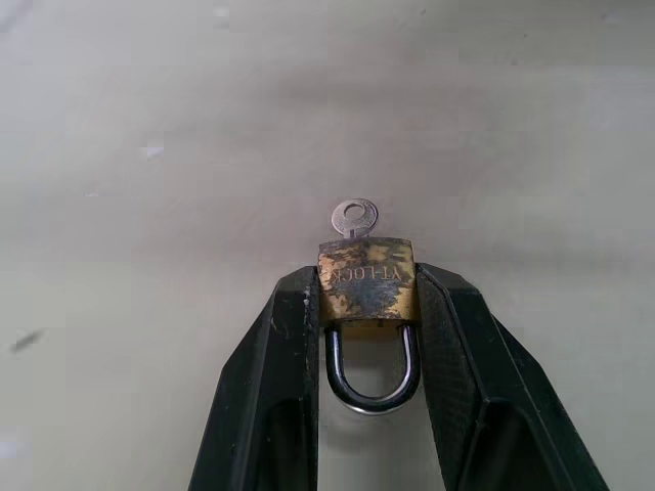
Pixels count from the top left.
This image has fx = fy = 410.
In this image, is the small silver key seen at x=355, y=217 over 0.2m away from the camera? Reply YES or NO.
NO
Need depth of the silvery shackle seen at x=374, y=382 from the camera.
about 0.095m
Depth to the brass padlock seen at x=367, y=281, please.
about 0.092m
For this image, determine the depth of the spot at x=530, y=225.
about 0.116m
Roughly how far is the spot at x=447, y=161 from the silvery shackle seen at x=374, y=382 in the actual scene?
about 0.074m
